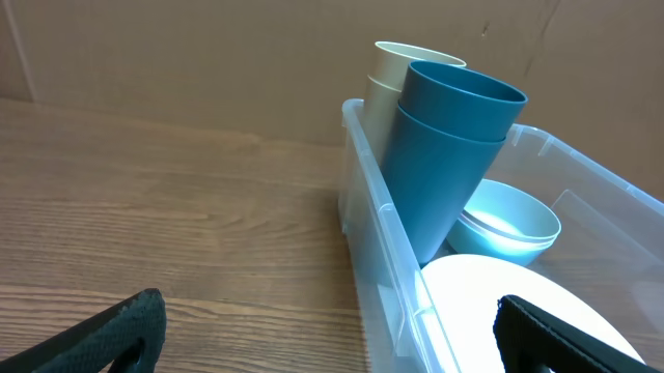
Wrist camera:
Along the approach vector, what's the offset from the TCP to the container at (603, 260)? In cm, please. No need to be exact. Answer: ~20 cm
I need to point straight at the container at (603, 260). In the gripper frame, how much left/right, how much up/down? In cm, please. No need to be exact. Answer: right 28 cm and down 14 cm
